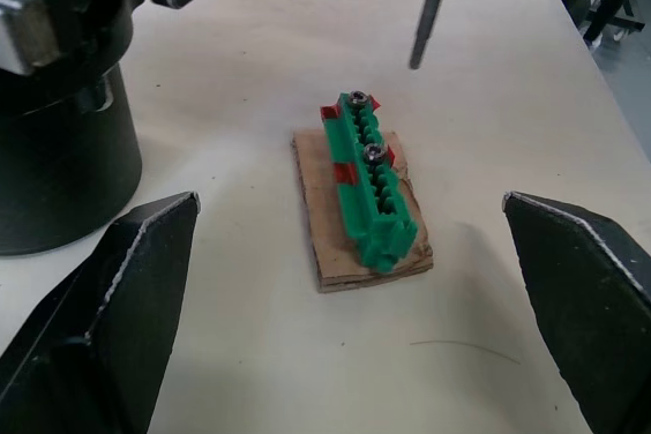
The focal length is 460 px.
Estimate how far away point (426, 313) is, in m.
0.10
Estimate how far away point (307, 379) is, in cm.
8.6
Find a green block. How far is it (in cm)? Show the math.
Pixel: (378, 221)
Edges: (338, 192), (394, 173)
Span in pixels = √((394 − 338)² + (192 − 173)²) = 59 px
True span ≈ 1.3 cm
Distance from the camera = focal length × true span ÷ span in pixels = 460 × 1.3 ÷ 59 = 10.1 cm
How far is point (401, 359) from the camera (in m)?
0.09
